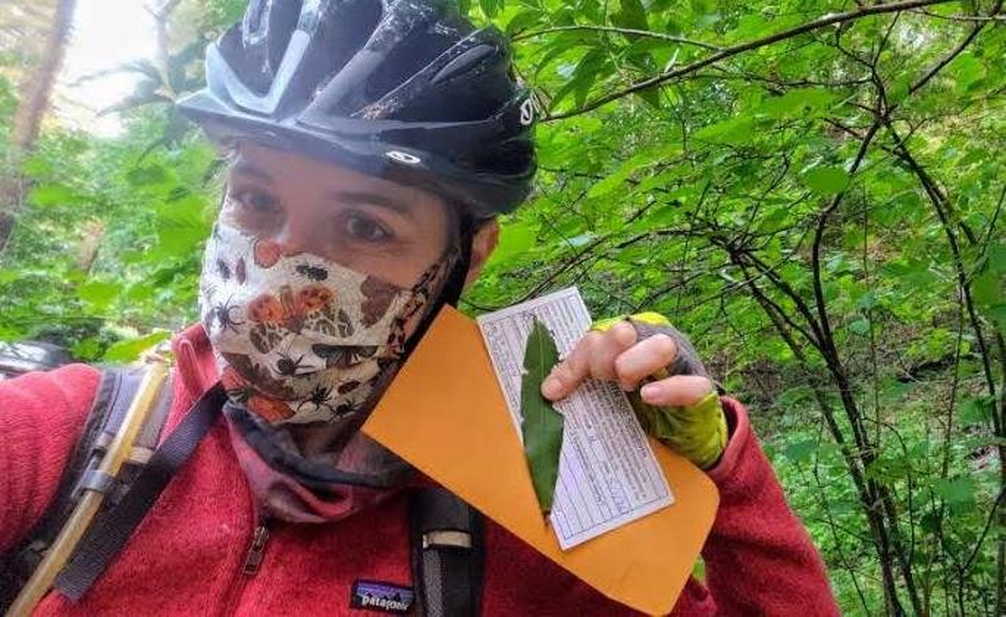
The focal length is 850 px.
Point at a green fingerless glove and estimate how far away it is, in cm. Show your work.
Location: (679, 420)
Edge pixels: (638, 315), (711, 466)
Span in pixels = sqrt((711 - 638)^2 + (466 - 315)^2) = 168 px
Actual span ≈ 9.9 cm
Depth = focal length * actual span / span in pixels = 850 * 9.9 / 168 = 50.1 cm
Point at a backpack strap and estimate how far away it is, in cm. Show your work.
Location: (138, 498)
Edge pixels: (63, 594), (222, 388)
Span in pixels = sqrt((222 - 63)^2 + (594 - 388)^2) = 260 px
Actual span ≈ 15.2 cm
Depth = focal length * actual span / span in pixels = 850 * 15.2 / 260 = 49.7 cm
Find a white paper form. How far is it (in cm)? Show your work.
Location: (589, 426)
Edge pixels: (525, 303), (624, 523)
Span in pixels = sqrt((624 - 525)^2 + (523 - 303)^2) = 241 px
Actual span ≈ 14.1 cm
Depth = focal length * actual span / span in pixels = 850 * 14.1 / 241 = 49.7 cm
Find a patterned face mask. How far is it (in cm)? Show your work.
Location: (303, 328)
Edge pixels: (200, 304), (403, 348)
Span in pixels = sqrt((403 - 200)^2 + (348 - 304)^2) = 208 px
Actual span ≈ 13.4 cm
Depth = focal length * actual span / span in pixels = 850 * 13.4 / 208 = 54.8 cm
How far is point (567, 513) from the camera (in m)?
0.48
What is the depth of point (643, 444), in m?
0.50
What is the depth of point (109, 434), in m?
0.51
